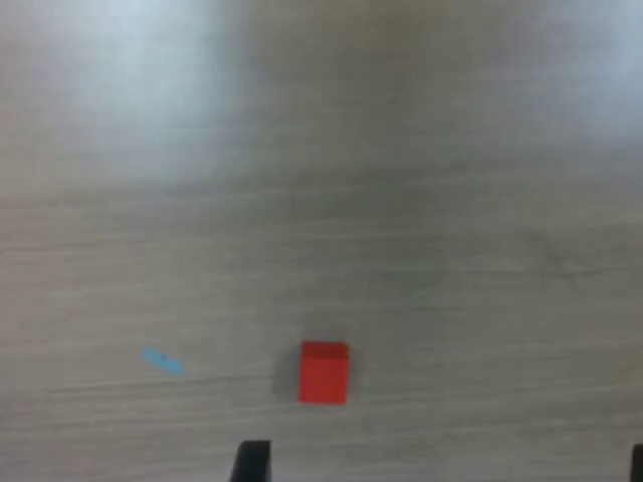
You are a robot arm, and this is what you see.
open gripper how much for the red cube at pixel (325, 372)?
2.5 cm.
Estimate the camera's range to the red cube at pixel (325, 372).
31.8 cm.
